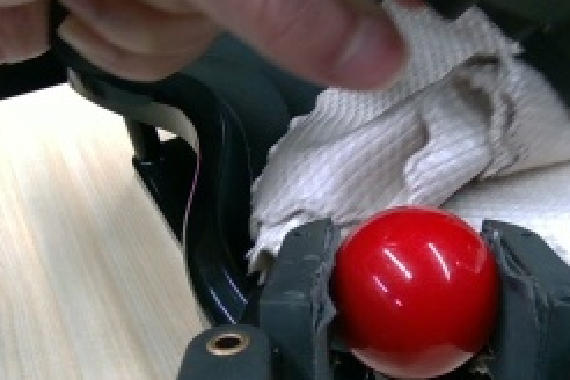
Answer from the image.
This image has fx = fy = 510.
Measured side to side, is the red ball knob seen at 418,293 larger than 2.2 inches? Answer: Nope.
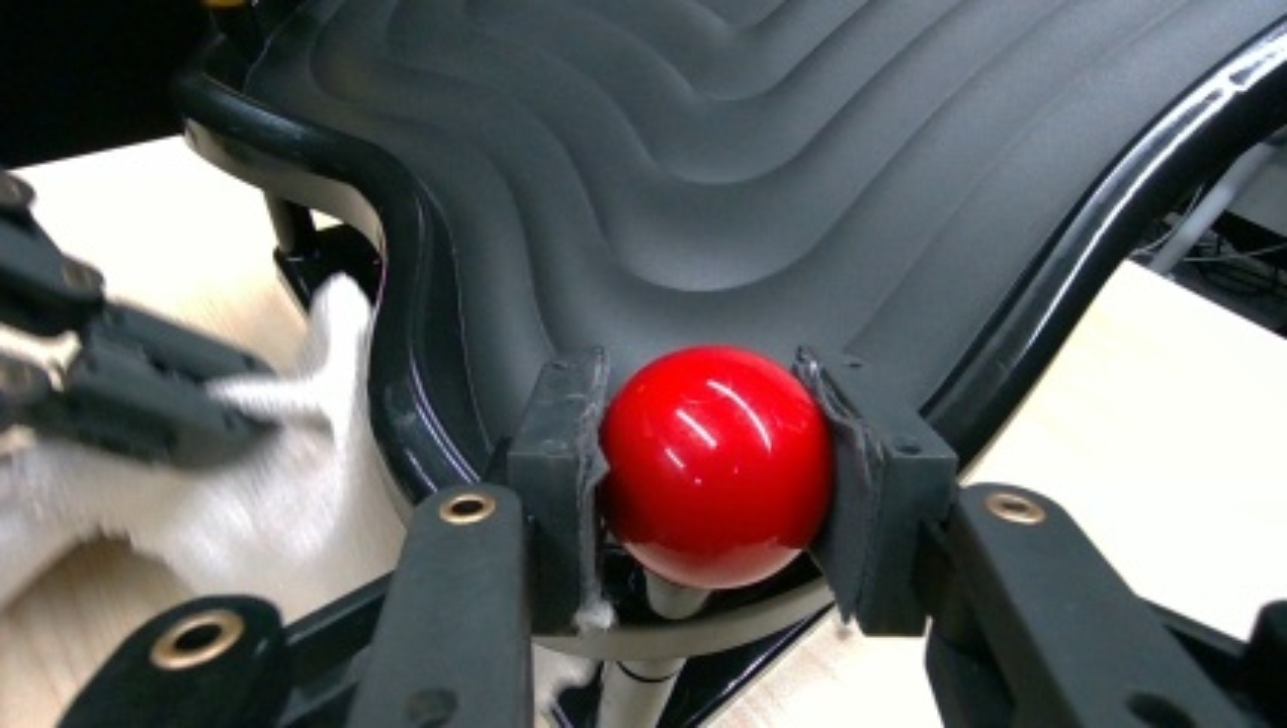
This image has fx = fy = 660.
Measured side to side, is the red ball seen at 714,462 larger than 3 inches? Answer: Nope.
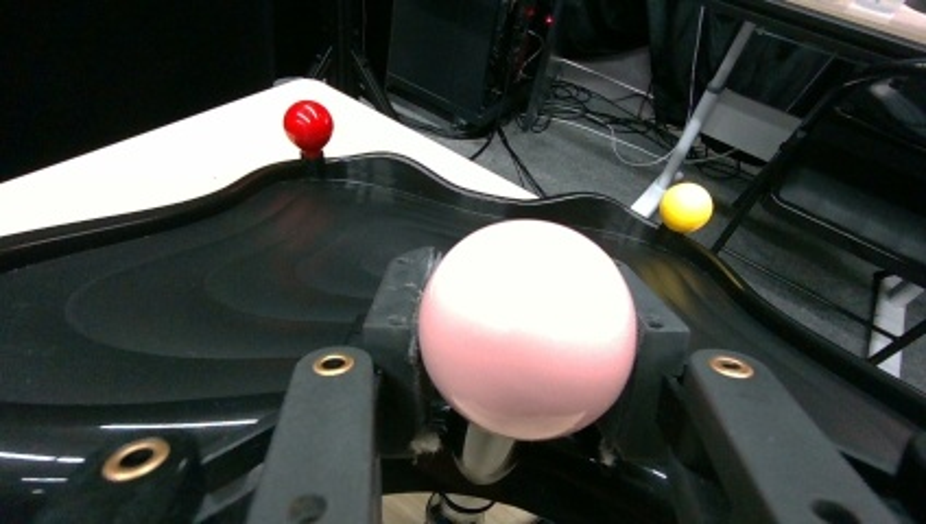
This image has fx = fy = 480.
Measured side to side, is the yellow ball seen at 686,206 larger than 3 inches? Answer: Nope.
